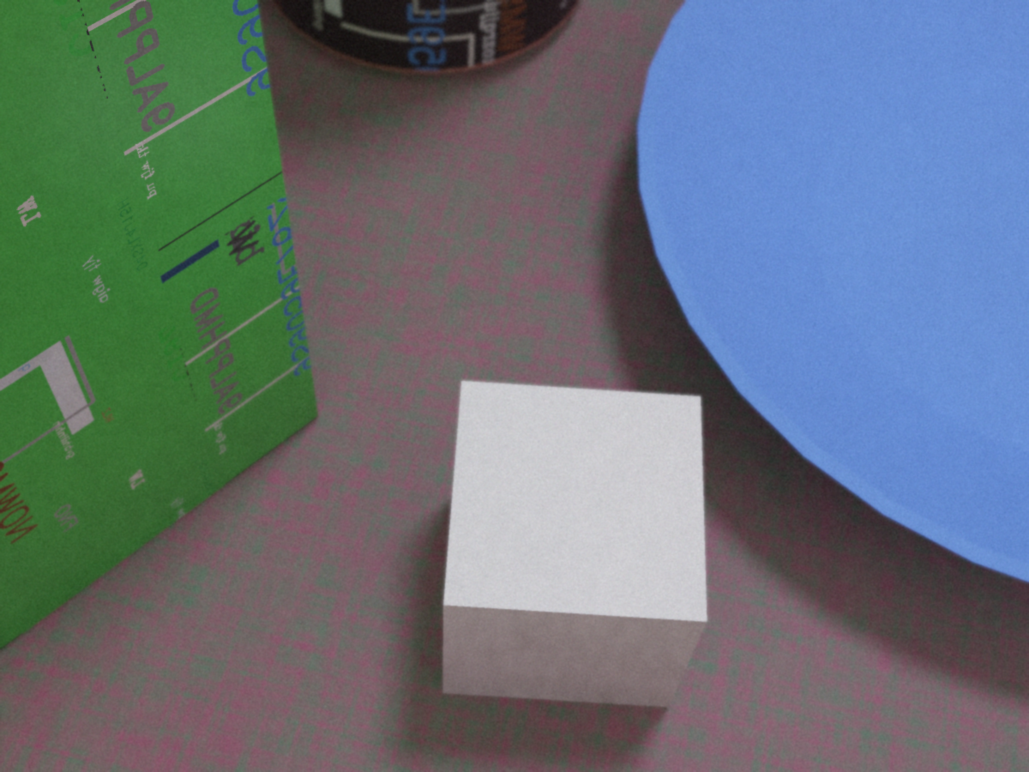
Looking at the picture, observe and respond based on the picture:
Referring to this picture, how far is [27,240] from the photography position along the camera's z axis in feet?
0.53

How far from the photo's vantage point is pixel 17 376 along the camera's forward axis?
17.7cm

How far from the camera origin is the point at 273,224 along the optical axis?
19.5 cm

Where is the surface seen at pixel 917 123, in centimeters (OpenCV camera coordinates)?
(8.5, -5.5, 28.6)

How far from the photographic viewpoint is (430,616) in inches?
8.94

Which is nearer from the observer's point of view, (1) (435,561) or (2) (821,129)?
(1) (435,561)

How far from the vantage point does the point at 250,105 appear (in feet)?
0.57

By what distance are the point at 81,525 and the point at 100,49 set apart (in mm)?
89

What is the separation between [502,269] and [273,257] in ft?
0.24

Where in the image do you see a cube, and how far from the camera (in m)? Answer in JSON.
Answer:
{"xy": [574, 545], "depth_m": 0.195}

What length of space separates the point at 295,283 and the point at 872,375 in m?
0.11

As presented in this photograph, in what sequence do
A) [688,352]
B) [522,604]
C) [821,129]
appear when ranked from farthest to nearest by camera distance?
[821,129] > [688,352] > [522,604]

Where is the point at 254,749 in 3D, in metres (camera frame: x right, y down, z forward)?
(-0.041, 0.057, 0.214)

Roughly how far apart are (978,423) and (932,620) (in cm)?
3.9

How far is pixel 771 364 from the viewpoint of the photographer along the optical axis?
9.18 inches

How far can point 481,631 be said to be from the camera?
0.20m

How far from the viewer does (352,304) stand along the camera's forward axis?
26.0 cm

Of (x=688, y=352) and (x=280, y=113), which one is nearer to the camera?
(x=688, y=352)
